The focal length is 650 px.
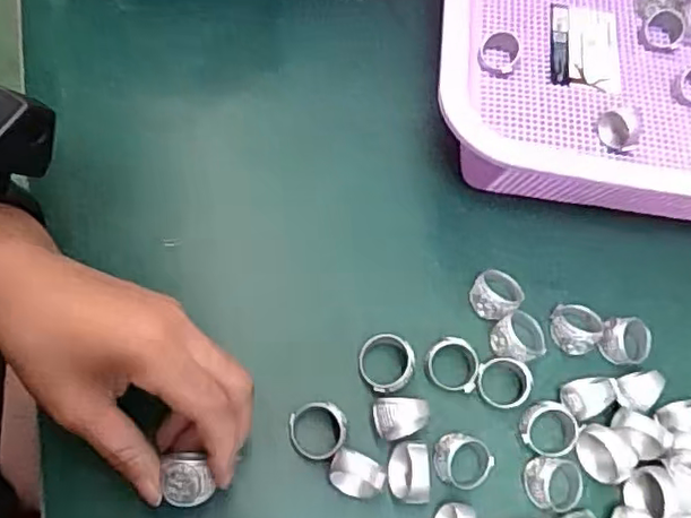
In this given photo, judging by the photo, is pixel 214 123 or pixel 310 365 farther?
pixel 214 123

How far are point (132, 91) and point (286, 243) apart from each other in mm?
135

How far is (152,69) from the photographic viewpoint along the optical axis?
39.3 cm

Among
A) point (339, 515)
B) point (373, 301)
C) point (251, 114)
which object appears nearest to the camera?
point (339, 515)

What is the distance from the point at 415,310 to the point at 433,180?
0.079 m

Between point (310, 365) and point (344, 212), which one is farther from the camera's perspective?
point (344, 212)

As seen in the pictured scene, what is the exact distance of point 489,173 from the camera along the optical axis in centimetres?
36.8

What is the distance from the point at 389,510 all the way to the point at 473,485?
0.133 ft

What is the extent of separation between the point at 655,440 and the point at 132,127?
0.319 m

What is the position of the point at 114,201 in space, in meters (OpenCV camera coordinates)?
(-0.125, -0.031, 0.349)

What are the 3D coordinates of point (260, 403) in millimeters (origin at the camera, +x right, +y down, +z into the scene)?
(-42, 71, 319)

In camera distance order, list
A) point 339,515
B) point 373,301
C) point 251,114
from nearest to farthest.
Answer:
1. point 339,515
2. point 373,301
3. point 251,114

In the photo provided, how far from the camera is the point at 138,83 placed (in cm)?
38.8

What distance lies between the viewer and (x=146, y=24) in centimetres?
40.6

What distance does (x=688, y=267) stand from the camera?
37.3 centimetres

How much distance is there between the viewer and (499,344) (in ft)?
1.092

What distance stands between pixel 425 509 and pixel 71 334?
175 mm

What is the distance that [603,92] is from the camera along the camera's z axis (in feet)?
1.374

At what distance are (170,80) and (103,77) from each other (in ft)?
0.129

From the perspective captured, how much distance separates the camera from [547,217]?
1.244 feet

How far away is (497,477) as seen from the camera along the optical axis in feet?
1.025

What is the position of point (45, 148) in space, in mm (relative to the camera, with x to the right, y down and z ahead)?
(-120, -44, 257)
